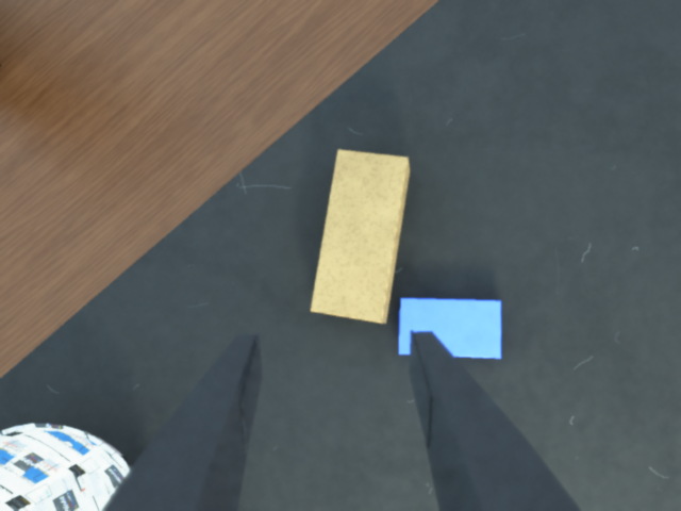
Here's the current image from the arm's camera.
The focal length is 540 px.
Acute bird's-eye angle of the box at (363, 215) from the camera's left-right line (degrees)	80
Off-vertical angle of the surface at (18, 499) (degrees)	48
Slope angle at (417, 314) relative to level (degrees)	0
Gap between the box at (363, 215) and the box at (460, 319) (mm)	8
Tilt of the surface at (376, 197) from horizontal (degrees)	0
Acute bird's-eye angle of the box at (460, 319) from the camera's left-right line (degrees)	2
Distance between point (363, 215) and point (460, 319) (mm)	104
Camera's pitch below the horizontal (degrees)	78
